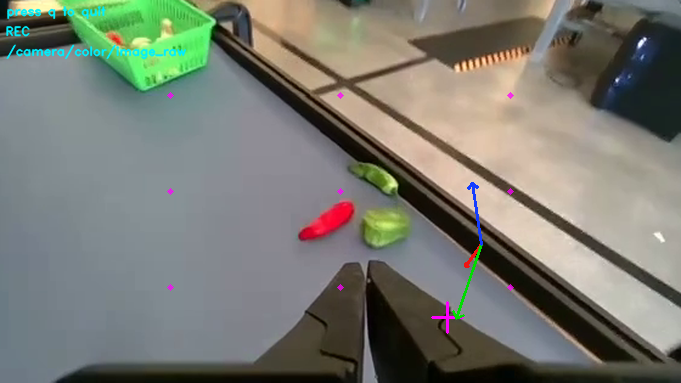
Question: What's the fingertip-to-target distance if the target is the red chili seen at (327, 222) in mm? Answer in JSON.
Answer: {"result_mm": 203}

